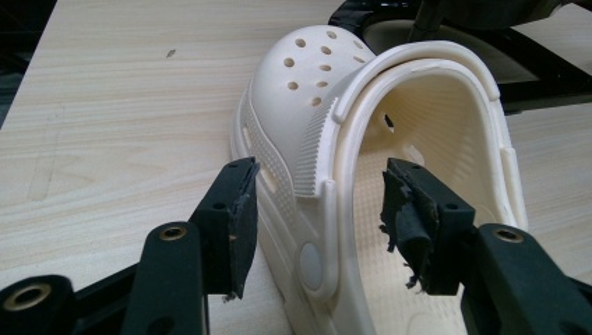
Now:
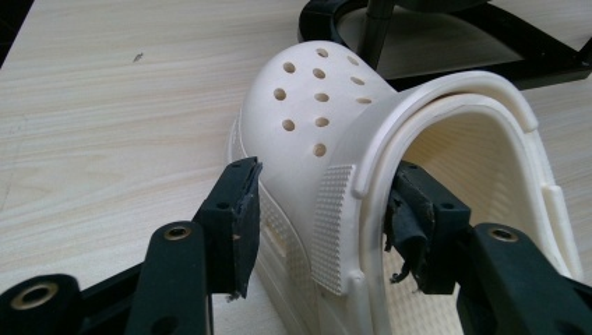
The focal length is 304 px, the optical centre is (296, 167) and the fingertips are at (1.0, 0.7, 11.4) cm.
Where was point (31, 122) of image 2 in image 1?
[68, 110]
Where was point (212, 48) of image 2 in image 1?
[244, 49]
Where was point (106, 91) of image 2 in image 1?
[142, 84]
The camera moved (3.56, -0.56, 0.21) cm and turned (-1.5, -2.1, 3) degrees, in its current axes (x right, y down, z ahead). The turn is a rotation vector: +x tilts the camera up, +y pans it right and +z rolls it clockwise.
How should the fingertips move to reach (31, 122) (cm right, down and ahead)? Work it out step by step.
Match in image 1: (68, 110)
Lens distortion: small
With the camera's turn undone = (68, 110) rotated by (1.5, 2.1, -3) degrees = (81, 115)
Disparity in x = 81 - 31 = 50 px
Pixels from centre = 81 - 296 = -215 px
Depth = (focal length * move right - pixels from centre * move ahead) / disparity = (304 * 3.56 - (-215) * 0.21) / 50 = (1082.24 - (-45.15)) / 50 = 1127.39 / 50 = 22.5 cm
Right of the camera: about -19.8 cm
Down from the camera: about -3.4 cm
Offset = (right, down, depth) - fingertips = (-19.8, -3.4, 22.5) - (1.0, 0.7, 11.4) = (-20.8, -4.1, 11.1) cm
Between the fingers? no
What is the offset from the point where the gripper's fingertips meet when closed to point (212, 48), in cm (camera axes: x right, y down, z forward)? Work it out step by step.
Match in image 1: (244, 49)
Lens distortion: small
With the camera's turn undone = (244, 49) rotated by (1.5, 2.1, -3) degrees = (249, 43)
Disparity in x = 249 - 212 = 37 px
Pixels from centre = 249 - 296 = -47 px
Depth = (focal length * move right - pixels from centre * move ahead) / disparity = (304 * 3.56 - (-47) * 0.21) / 37 = (1082.24 - (-9.87)) / 37 = 1092.11 / 37 = 29.5 cm
Right of the camera: about -8.1 cm
Down from the camera: about -11.7 cm
Offset = (right, down, depth) - fingertips = (-8.1, -11.7, 29.5) - (1.0, 0.7, 11.4) = (-9.1, -12.4, 18.1) cm
Between the fingers? no
